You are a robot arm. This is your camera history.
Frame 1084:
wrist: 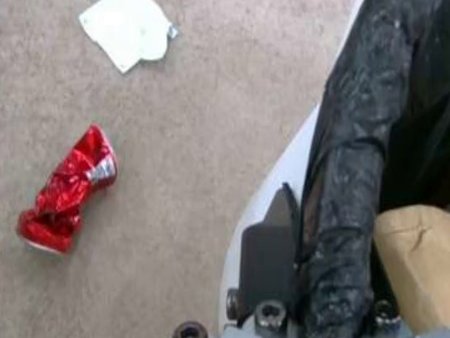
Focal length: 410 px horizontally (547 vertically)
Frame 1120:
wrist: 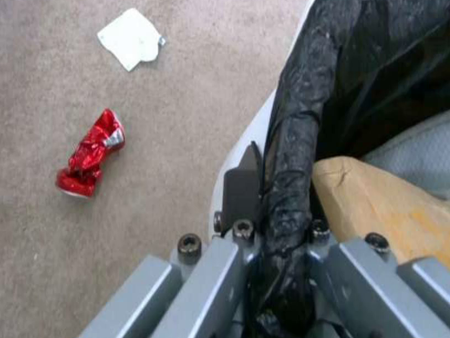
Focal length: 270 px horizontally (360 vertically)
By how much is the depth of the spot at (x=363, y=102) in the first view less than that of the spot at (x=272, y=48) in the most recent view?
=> 55.2 centimetres
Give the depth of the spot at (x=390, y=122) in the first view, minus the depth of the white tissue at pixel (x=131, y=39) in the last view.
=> -45.1 centimetres
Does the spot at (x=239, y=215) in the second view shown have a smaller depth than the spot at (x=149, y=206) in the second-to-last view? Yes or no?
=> yes
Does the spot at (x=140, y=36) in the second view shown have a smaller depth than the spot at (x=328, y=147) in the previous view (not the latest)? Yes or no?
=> no
